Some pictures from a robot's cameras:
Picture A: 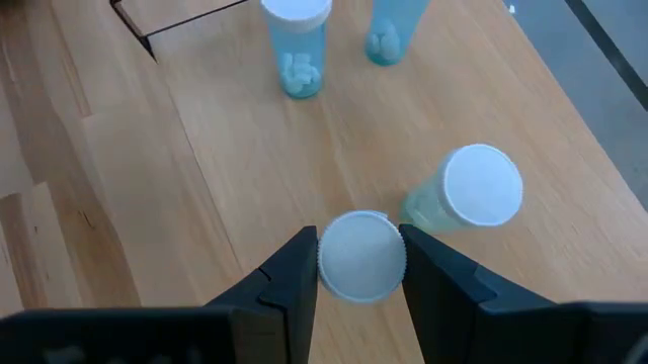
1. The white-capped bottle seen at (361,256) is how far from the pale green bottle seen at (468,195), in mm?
37
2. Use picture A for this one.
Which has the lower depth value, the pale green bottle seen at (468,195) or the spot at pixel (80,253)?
pale green bottle seen at (468,195)
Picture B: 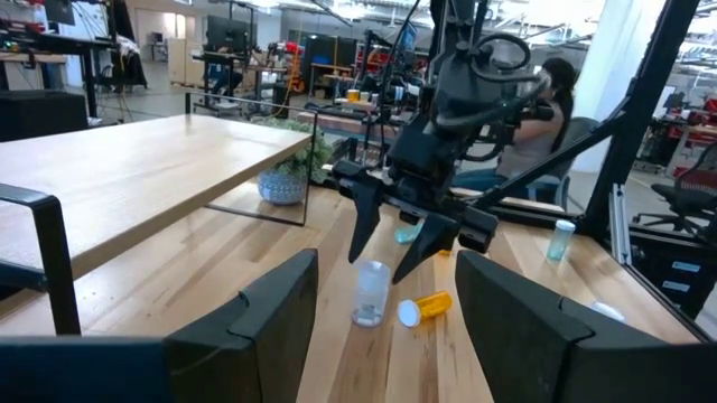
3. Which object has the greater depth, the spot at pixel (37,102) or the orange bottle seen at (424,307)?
spot at pixel (37,102)
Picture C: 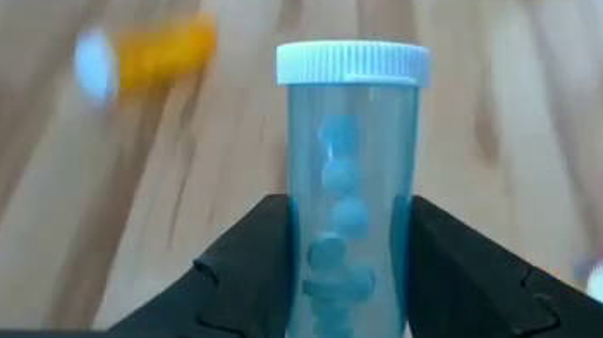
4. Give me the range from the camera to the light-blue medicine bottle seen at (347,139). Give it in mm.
88
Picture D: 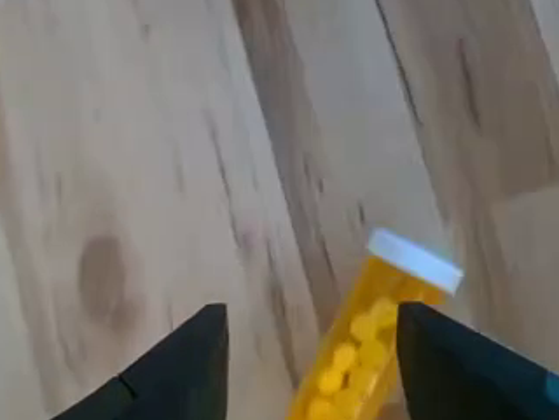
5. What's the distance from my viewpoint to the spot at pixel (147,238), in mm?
183
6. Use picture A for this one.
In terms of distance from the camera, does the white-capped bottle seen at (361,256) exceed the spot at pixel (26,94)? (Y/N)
N
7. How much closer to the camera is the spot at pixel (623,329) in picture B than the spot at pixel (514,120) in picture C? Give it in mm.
265
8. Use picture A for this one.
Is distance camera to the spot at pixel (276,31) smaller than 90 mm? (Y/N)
N
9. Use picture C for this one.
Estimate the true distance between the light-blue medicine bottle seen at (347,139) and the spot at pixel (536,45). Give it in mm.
342
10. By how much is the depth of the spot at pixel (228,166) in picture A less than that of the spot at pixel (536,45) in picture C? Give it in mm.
223
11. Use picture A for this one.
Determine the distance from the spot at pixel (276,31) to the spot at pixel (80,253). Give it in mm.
279
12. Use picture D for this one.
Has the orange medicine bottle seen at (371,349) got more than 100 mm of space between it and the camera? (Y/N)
Y
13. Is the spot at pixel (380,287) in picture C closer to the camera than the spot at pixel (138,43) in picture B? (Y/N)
Y
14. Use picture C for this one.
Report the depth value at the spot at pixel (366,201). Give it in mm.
90
